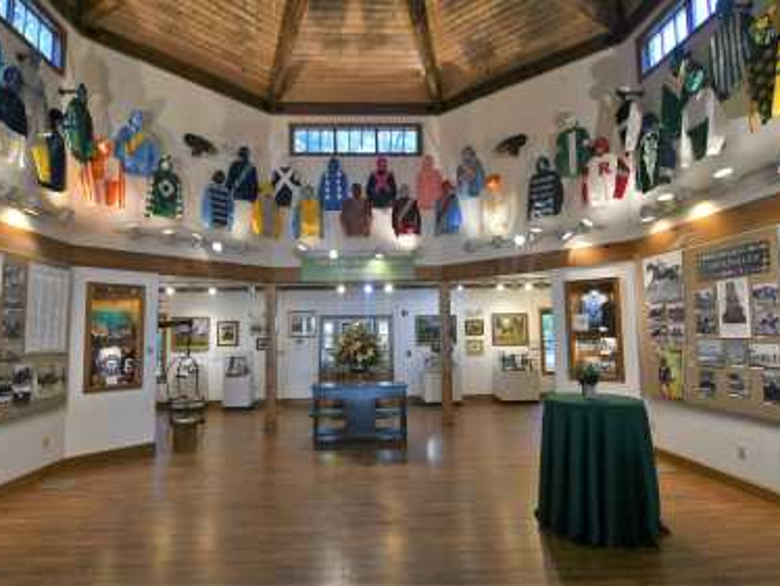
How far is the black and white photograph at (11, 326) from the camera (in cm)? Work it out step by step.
Edge pixels: (13, 308), (13, 339)
Real size: about 32.6 cm
Size in pixels = 339 - 308 = 31 px
Focal length: about 480 px
Distance from the camera = focal length * real size / size in pixels = 480 * 32.6 / 31 = 504.8 cm
